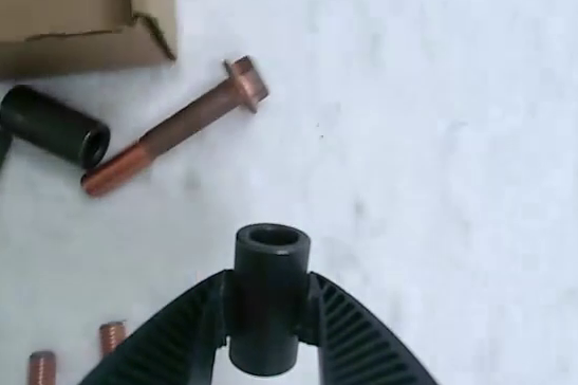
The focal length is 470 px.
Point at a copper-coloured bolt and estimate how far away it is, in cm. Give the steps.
Position in the image: (178, 126)
Edge pixels: (85, 171), (259, 76)
Span in the image = √((259 - 85)² + (171 - 76)²) = 198 px
Physical span ≈ 7.1 cm
Distance from the camera = focal length · physical span / span in the image = 470 · 7.1 / 198 = 16.9 cm
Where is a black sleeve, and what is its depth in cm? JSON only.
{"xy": [268, 293], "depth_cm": 12.1}
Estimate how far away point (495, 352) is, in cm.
17.1
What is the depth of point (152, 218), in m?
0.178
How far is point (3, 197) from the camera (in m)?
0.181
